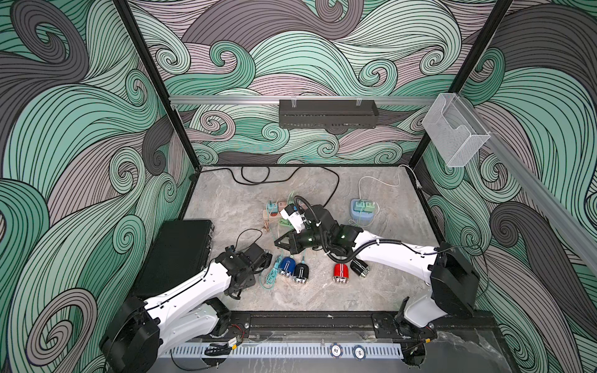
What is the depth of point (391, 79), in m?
0.920
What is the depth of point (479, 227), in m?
0.833
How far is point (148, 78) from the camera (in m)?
0.876
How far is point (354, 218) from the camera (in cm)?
101.4
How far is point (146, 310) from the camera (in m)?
0.429
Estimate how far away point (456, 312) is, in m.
0.452
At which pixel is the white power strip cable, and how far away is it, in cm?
(419, 185), 118.9 cm
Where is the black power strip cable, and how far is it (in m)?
(256, 175), 1.203 m
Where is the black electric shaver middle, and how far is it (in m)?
(301, 273), 0.835 m
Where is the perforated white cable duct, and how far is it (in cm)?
(317, 350), 71.3 cm
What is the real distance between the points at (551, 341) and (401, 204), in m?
0.596
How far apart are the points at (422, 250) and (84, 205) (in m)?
0.852
